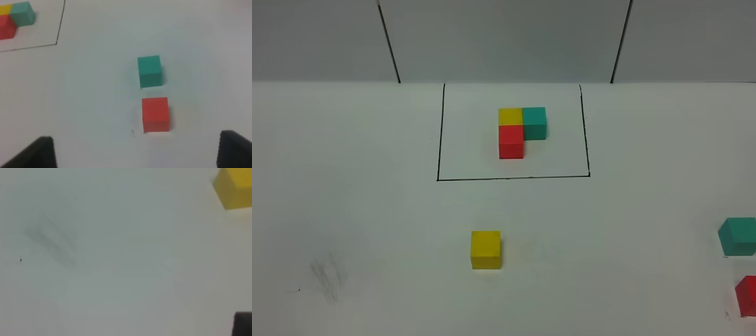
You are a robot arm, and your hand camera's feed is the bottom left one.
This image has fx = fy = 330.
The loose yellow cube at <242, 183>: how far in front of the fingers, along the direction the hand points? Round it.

24 cm.

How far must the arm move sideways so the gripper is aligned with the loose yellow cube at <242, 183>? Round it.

16 cm to the right.

